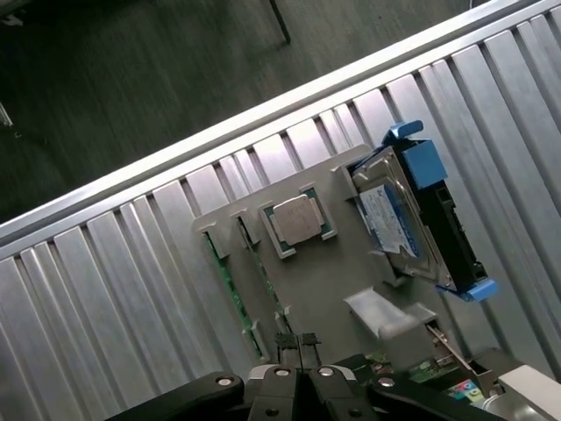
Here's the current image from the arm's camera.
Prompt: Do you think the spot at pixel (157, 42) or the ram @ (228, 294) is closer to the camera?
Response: the ram @ (228, 294)

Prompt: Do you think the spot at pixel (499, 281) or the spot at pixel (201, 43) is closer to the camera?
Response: the spot at pixel (499, 281)

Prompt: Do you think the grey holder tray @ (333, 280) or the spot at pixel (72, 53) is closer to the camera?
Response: the grey holder tray @ (333, 280)

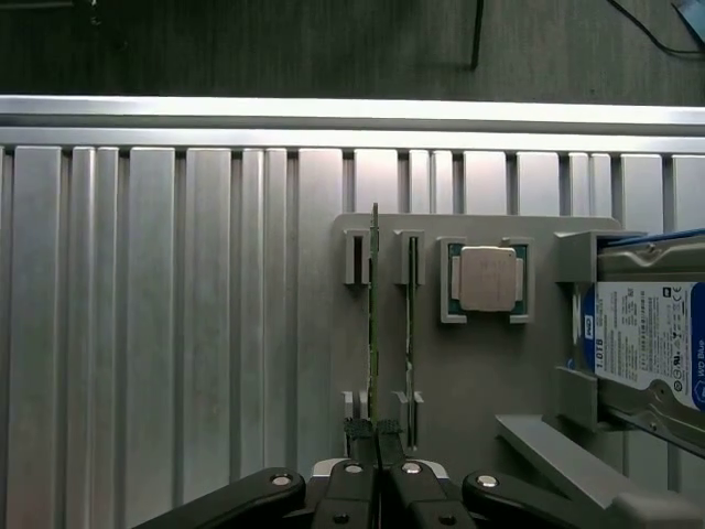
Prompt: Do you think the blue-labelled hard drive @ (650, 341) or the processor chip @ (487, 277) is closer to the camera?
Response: the blue-labelled hard drive

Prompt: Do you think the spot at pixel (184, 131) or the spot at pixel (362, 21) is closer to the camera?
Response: the spot at pixel (184, 131)

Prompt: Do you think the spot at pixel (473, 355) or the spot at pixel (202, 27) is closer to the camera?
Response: the spot at pixel (473, 355)

